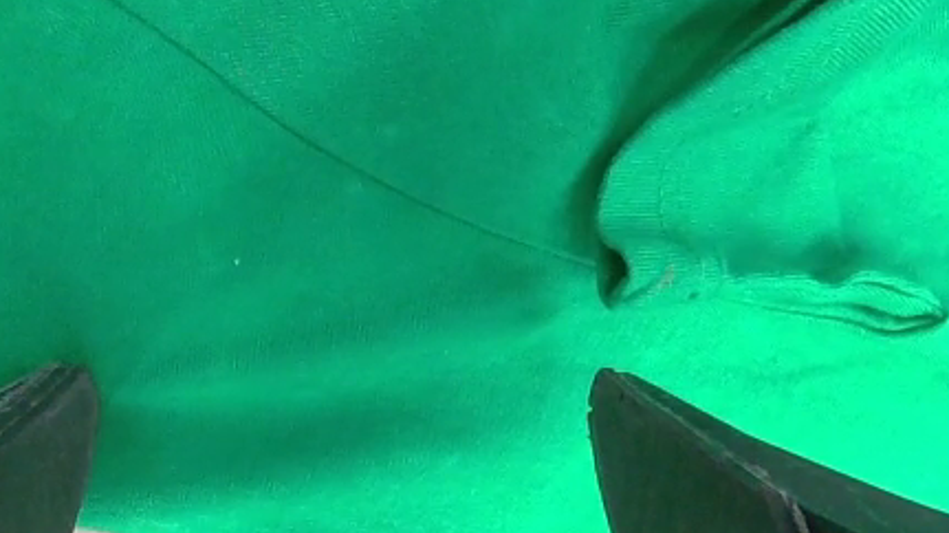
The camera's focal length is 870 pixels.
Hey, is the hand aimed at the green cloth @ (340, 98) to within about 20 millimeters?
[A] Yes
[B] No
[B]
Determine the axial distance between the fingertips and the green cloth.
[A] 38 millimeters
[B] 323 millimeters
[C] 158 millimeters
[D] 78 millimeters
[A]
